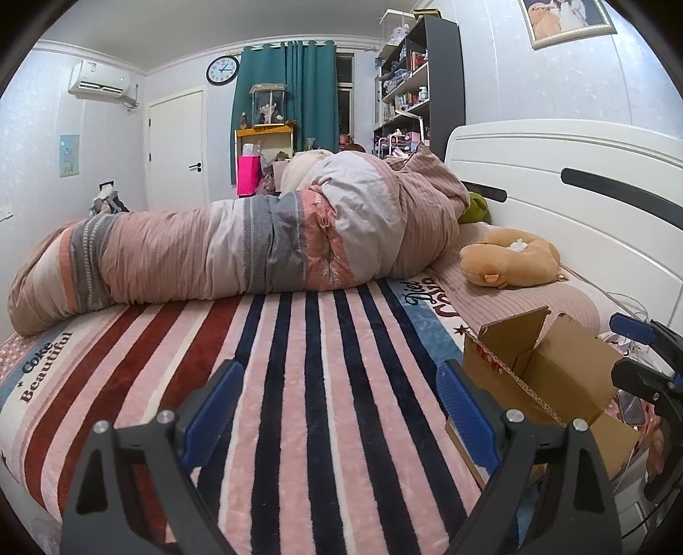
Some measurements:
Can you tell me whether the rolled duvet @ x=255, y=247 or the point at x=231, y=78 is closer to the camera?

the rolled duvet @ x=255, y=247

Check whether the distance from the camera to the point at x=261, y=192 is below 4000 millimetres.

yes

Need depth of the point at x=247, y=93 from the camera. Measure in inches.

84.6 inches

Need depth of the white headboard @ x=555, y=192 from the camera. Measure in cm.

61.7 centimetres

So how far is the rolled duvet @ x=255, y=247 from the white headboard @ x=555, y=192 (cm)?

95.0 centimetres

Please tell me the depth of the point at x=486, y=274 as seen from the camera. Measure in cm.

51.4 centimetres

